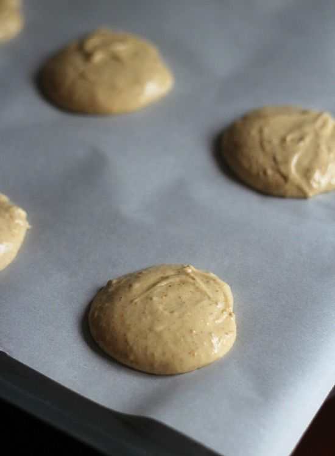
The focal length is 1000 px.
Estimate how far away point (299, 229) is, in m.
0.408
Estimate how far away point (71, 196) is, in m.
0.428
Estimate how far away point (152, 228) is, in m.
0.411
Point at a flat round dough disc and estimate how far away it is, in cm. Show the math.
Location: (165, 319)
Opposite edges: (88, 320), (234, 318)
Size in pixels = √((234 − 88)² + (320 − 318)²) = 146 px
True size ≈ 5.3 cm
Distance from the camera = focal length × true size ÷ size in pixels = 1000 × 5.3 ÷ 146 = 36.3 cm
